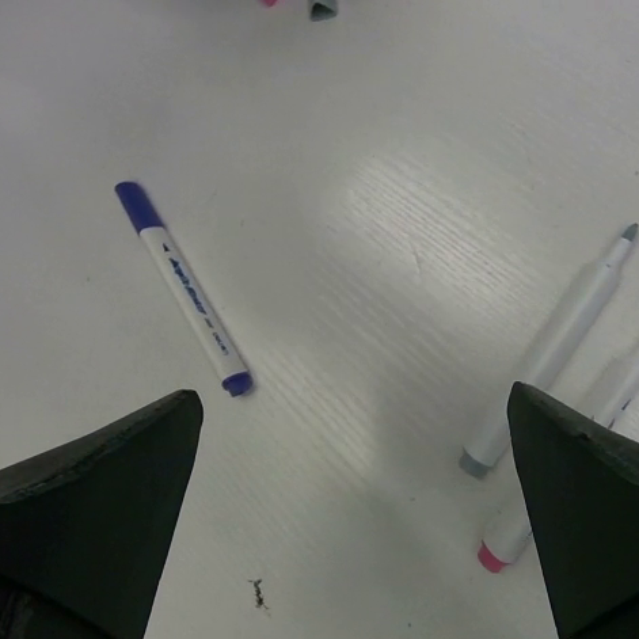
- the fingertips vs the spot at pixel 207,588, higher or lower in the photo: higher
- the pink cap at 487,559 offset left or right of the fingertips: right 49 mm
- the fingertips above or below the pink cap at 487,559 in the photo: above
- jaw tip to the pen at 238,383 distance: 98 mm
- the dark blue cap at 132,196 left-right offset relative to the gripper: left 109 mm
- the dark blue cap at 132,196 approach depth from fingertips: 134 mm
